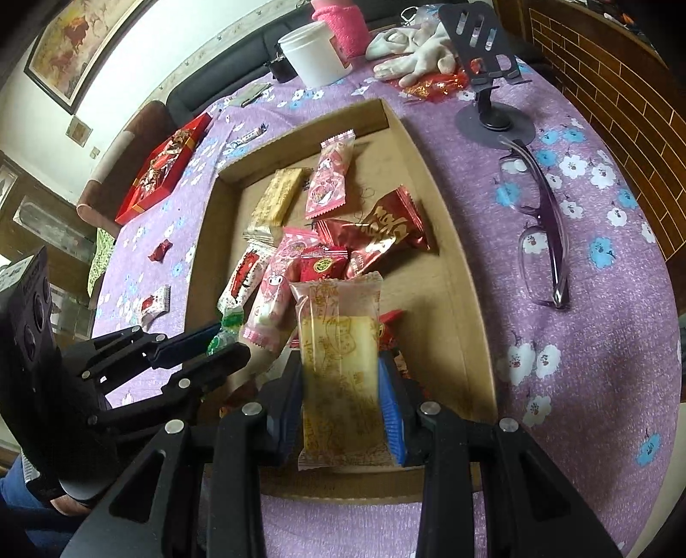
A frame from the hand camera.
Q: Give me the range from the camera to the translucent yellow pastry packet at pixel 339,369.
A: 11.0 cm
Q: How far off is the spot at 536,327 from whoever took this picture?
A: 12.4 cm
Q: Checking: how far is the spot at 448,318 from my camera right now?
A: 15.0 cm
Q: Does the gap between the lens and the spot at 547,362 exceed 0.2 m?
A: no
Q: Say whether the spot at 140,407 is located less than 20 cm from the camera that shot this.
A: yes
